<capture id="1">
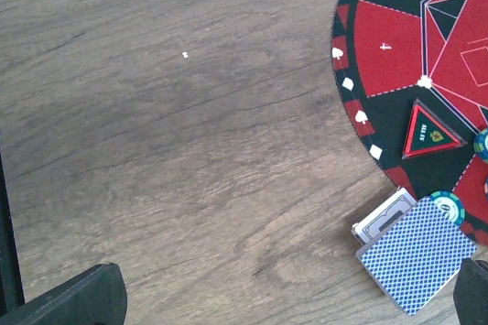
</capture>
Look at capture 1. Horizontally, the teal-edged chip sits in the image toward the right.
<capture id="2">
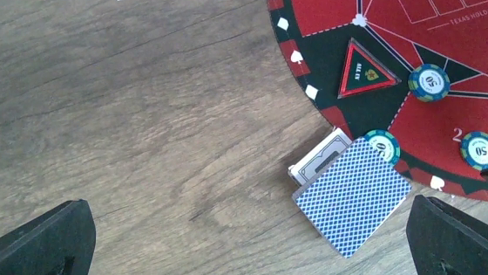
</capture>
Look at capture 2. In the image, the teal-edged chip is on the right.
